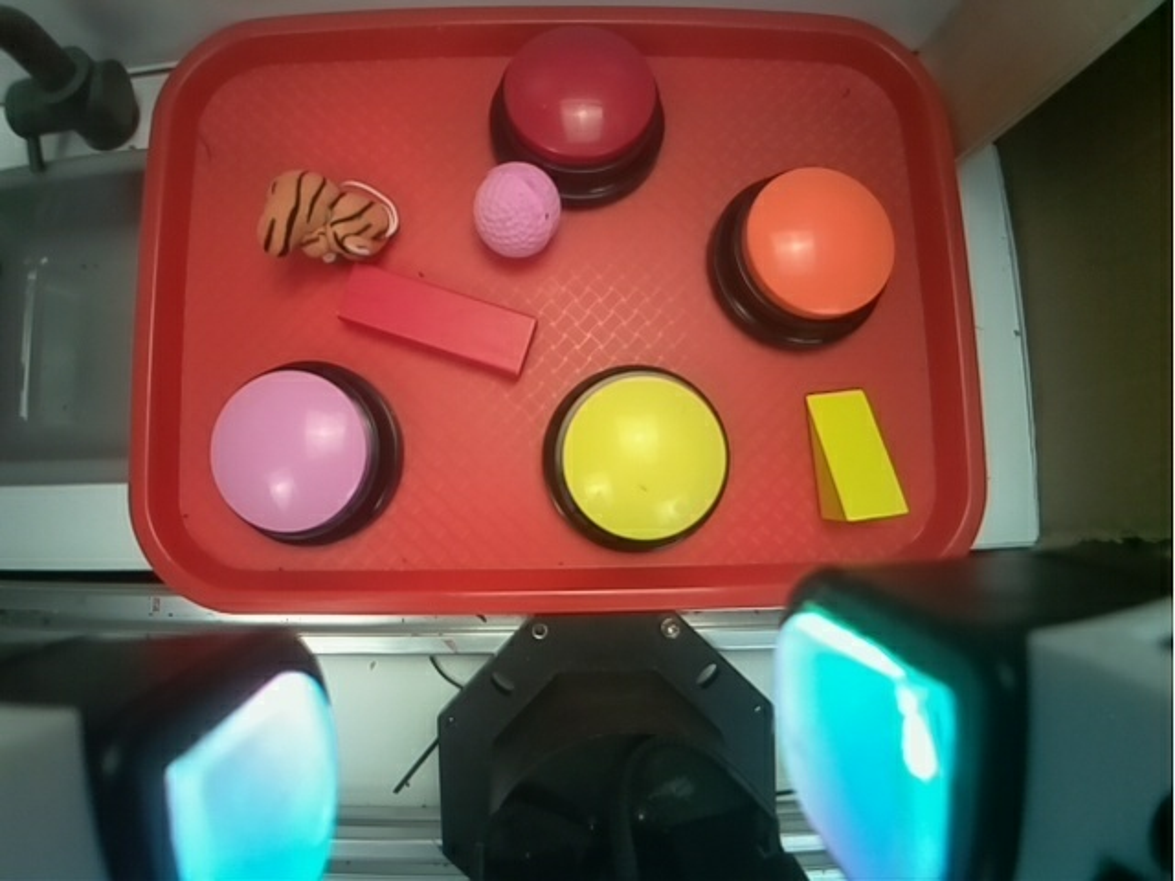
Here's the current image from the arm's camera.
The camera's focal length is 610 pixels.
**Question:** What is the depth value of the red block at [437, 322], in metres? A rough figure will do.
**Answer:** The depth is 0.29 metres.

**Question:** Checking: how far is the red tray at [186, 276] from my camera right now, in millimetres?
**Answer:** Around 300 millimetres.

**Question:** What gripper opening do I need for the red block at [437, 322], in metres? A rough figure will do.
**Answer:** Looks like 0.03 metres.

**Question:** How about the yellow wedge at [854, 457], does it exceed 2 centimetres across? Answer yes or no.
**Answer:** Yes

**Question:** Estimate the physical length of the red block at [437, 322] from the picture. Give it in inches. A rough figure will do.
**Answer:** 4 inches.

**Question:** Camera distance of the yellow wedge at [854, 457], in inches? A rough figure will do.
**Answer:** 11 inches or so.

